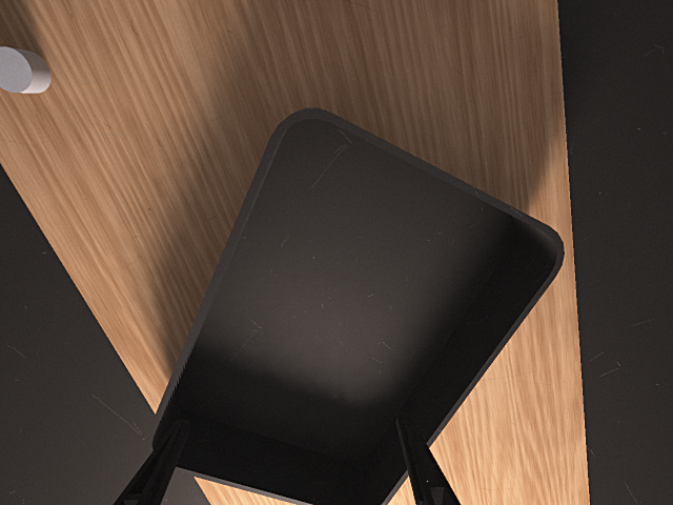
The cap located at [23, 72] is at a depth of 17 cm.
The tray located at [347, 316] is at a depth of 23 cm.
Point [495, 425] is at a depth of 28 cm.
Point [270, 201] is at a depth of 20 cm.
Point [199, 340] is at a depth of 23 cm.
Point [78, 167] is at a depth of 19 cm.
